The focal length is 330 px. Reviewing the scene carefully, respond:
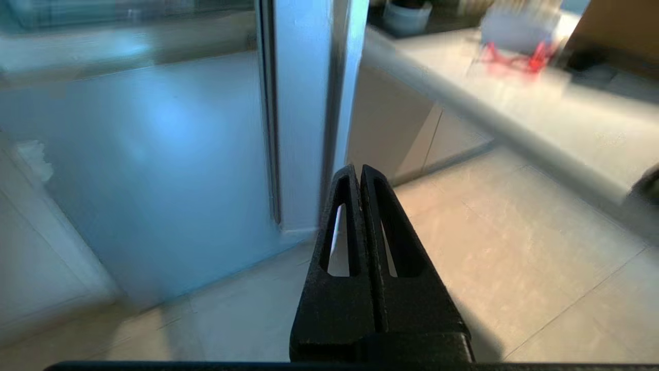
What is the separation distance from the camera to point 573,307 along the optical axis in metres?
1.183

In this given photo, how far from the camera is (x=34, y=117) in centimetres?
59.3

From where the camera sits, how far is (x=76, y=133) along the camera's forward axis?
641 millimetres

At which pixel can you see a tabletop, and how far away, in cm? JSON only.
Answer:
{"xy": [515, 113], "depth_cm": 48.8}

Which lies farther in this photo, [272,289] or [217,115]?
[272,289]

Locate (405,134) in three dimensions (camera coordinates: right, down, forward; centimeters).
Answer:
(29.2, -19.2, 131.1)

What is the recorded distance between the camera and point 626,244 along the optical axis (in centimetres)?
140.1

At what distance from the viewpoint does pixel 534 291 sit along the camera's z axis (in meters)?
1.216

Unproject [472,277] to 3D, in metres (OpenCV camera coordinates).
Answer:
(0.525, 0.346, 1.239)

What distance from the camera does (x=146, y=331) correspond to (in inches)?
40.47

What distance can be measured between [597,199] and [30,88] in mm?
862

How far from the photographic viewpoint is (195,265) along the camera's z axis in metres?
1.042

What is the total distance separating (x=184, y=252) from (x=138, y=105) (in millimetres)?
475

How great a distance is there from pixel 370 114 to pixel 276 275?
65.2cm

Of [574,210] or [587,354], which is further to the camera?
[574,210]

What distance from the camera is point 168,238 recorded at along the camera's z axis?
0.918 meters

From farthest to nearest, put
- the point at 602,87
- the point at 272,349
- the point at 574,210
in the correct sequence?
the point at 574,210
the point at 272,349
the point at 602,87

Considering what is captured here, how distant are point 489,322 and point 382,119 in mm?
780
